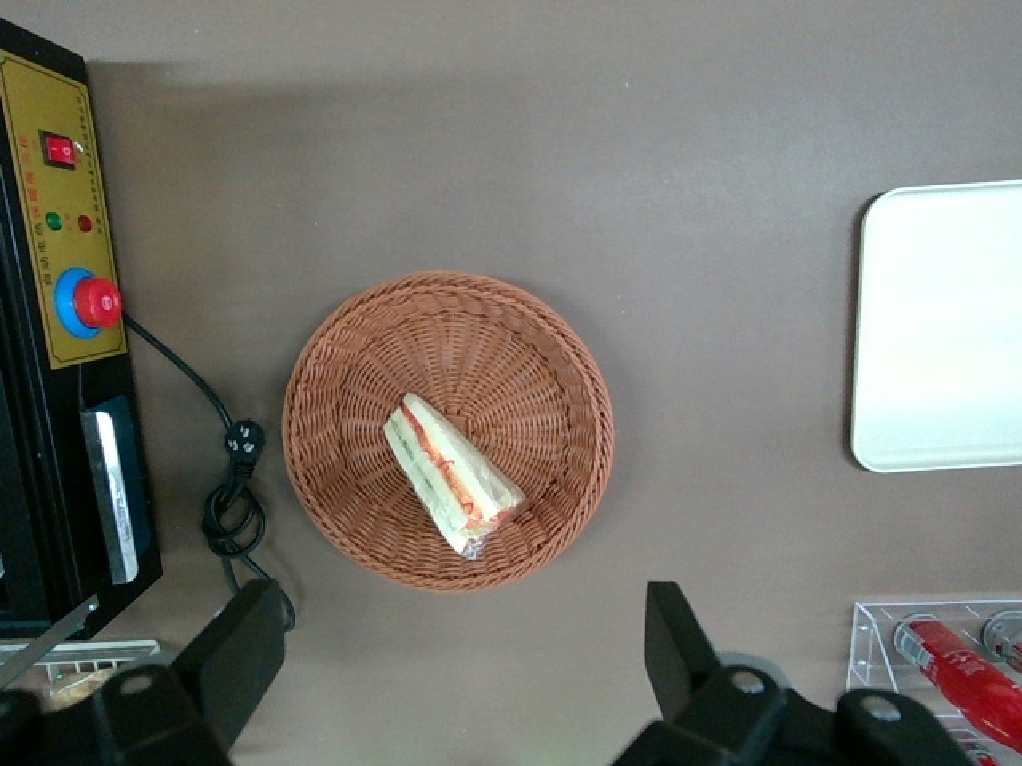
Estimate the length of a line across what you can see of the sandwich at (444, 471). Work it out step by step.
Real size: about 6.1 cm
Edge pixels: (420, 496), (472, 444)
Apparent size = sqrt((472 - 420)^2 + (496 - 444)^2) = 74 px
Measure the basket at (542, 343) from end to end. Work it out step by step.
Real size: about 29.0 cm
Edge pixels: (292, 484), (603, 381)
Apparent size = sqrt((603 - 292)^2 + (484 - 381)^2) = 328 px
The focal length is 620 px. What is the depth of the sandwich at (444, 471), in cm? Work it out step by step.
Depth = focal length * real size / apparent size = 620 * 6.1 / 74 = 51.1 cm
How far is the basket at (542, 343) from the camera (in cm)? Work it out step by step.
Depth = focal length * real size / apparent size = 620 * 29.0 / 328 = 54.8 cm
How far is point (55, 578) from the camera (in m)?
0.48
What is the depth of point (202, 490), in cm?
61.6
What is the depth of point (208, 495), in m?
0.61
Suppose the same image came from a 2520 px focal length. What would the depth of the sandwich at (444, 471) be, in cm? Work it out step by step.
Depth = focal length * real size / apparent size = 2520 * 6.1 / 74 = 207.7 cm
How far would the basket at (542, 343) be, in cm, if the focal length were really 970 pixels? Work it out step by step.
Depth = focal length * real size / apparent size = 970 * 29.0 / 328 = 85.8 cm
